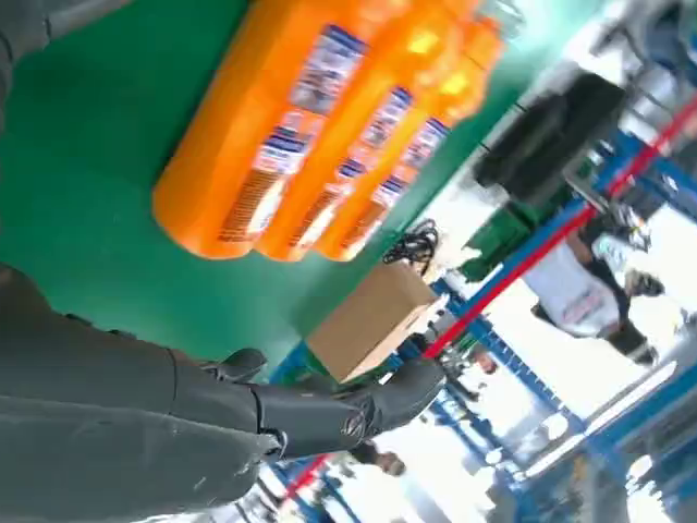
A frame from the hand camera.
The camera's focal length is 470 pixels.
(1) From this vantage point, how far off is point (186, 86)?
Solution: ~292 mm.
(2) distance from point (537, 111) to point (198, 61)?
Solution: ~645 mm.
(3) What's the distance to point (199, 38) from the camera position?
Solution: ~273 mm.
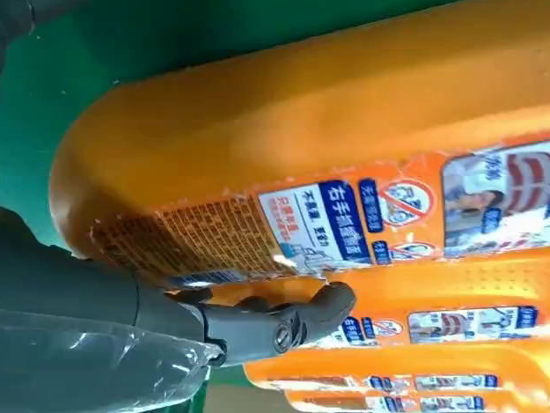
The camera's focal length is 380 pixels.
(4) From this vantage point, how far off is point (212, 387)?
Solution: ~773 mm.
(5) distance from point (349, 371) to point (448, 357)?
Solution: ~66 mm.
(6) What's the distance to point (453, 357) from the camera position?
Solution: ~251 mm.
